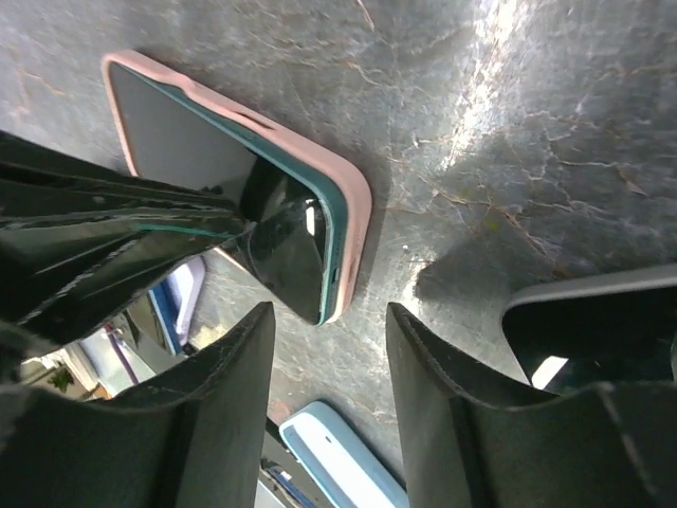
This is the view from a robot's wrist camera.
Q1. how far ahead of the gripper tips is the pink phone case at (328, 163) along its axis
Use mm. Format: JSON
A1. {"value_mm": 30}

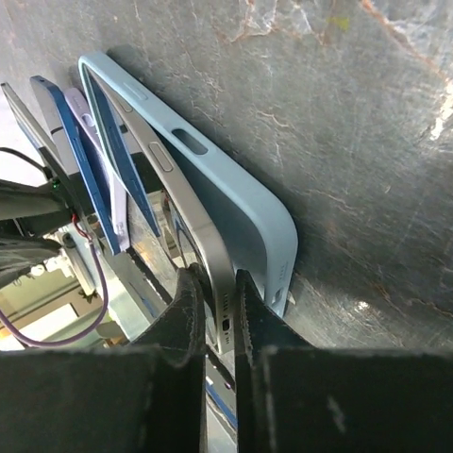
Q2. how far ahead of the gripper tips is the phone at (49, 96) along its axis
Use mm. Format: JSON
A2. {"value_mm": 146}

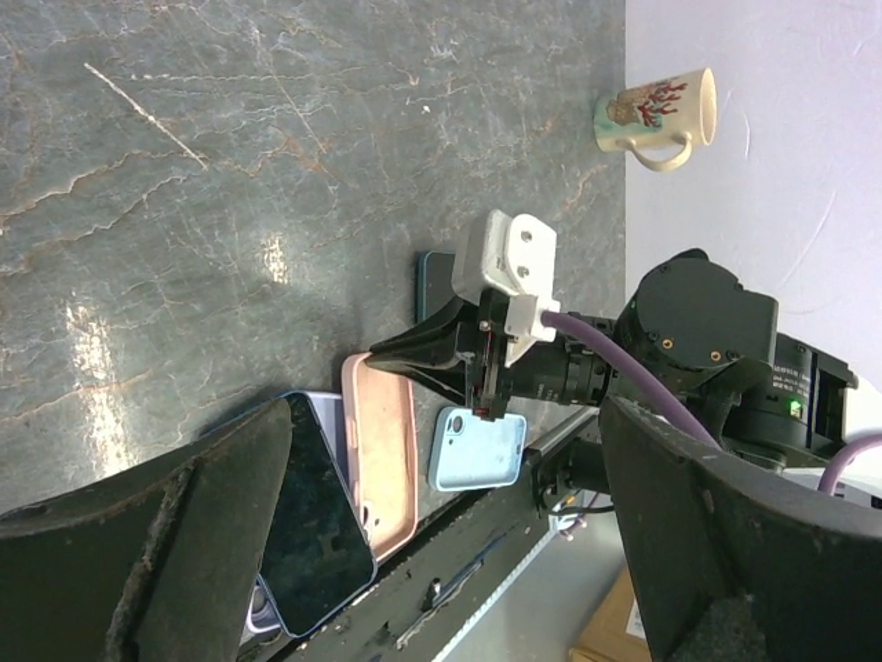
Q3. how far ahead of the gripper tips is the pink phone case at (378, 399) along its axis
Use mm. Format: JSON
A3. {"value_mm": 145}

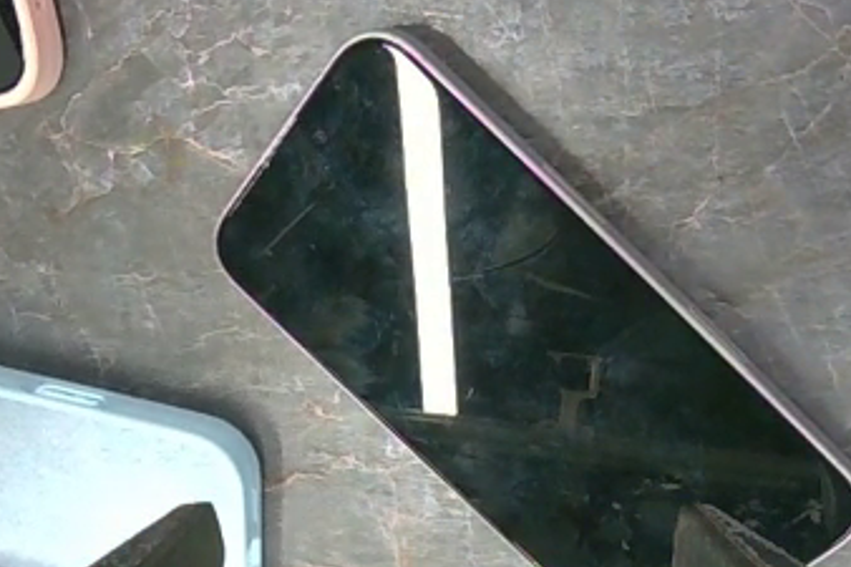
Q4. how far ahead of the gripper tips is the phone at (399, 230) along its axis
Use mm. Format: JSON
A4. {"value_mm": 82}

